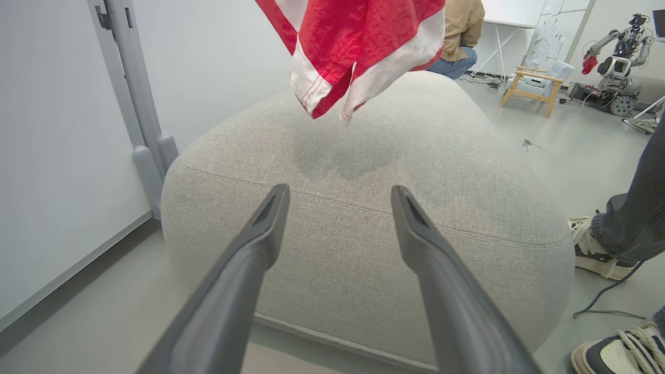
From the camera, how far is the point at (544, 278)? Round it.
It's 0.26 metres away.
How far does the point at (262, 44) lie from the point of view of this shot? Round it.
Depth: 0.91 metres.
Which of the point at (312, 26) and the point at (491, 143) is the camera farther from?
The point at (491, 143).
camera to the point at (208, 146) distance pls
Round it.
Around 0.35 metres.
How far is the point at (334, 217) from me, looking through this camera? Round it.
It's roughly 0.29 metres from the lens.
Estimate the distance between the camera and the point at (108, 64). Round it.
0.45 metres.
Can you measure the point at (491, 143) to the point at (108, 64)? Round it.
Looks like 0.69 metres.
